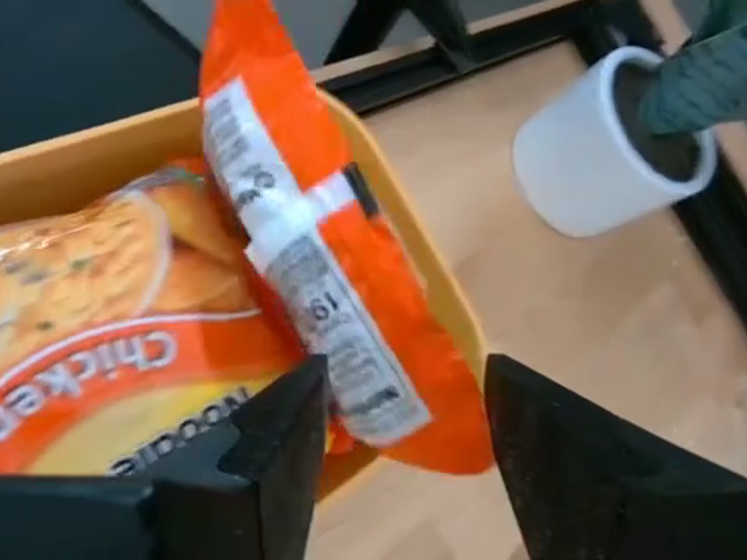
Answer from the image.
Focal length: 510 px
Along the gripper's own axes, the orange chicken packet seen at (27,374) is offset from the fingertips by 87 millimeters left, 4 millimeters down and 5 millimeters forward.
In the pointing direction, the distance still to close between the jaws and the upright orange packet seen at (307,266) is 10 millimeters.
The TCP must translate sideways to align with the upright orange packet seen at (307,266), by 21 millimeters left.
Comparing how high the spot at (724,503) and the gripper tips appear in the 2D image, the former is lower.
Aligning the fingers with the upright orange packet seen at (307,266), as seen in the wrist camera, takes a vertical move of 21 millimeters up.
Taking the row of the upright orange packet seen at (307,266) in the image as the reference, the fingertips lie below it.
